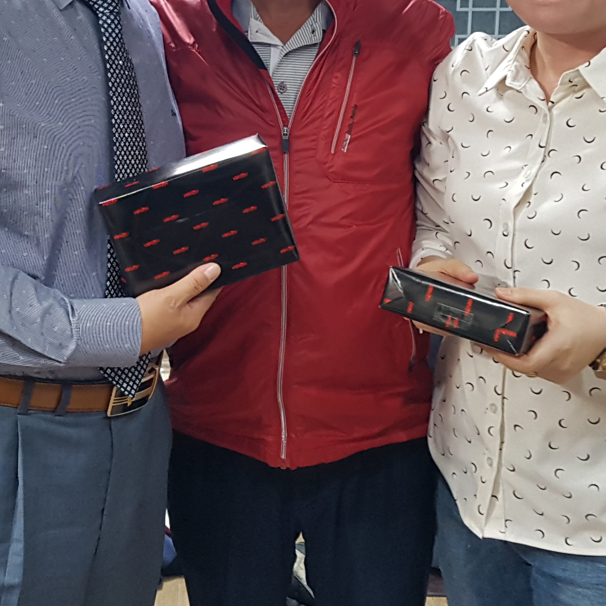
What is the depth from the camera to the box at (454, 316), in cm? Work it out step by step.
Edges: (384, 286), (539, 337)
True size across the view ≈ 13.5 cm
Size in the image = √((539 − 384)² + (337 − 286)²) = 163 px
Focal length ≈ 1270 px
Distance from the camera = focal length × true size ÷ size in the image = 1270 × 13.5 ÷ 163 = 105.2 cm
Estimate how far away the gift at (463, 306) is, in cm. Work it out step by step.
Edges: (384, 287), (539, 336)
True size across the view ≈ 13.5 cm
Size in the image = √((539 − 384)² + (336 − 287)²) = 163 px
Distance from the camera = focal length × true size ÷ size in the image = 1270 × 13.5 ÷ 163 = 105.2 cm
